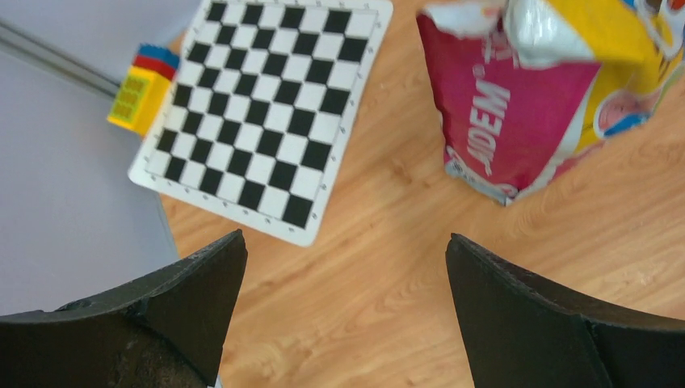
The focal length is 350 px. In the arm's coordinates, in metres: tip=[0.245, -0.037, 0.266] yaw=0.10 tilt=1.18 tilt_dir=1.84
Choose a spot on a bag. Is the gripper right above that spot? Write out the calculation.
Bag: pixel (507, 65)
Going straight down, the gripper lands at: (432, 270)
Error right in the image ≈ 0.075 m
Error up in the image ≈ 0.092 m
Image right, in the arm's axes = (cos(yaw), sin(yaw)) = (cos(0.10), sin(0.10)) = (0.995, 0.100)
Image up, in the arm's axes = (-sin(yaw), cos(yaw)) = (-0.100, 0.995)
Move = error right × image right + error up × image up = 0.075 × (0.995, 0.100) + 0.092 × (-0.100, 0.995) = (0.065, 0.099) m
New position = tip + move = (0.245, -0.037) + (0.065, 0.099) = (0.310, 0.062) m
Distance to move = √(0.065² + 0.099²) = 0.118 m
Lined up (within 0.02 m)? 0.118 ≥ 0.02, so no
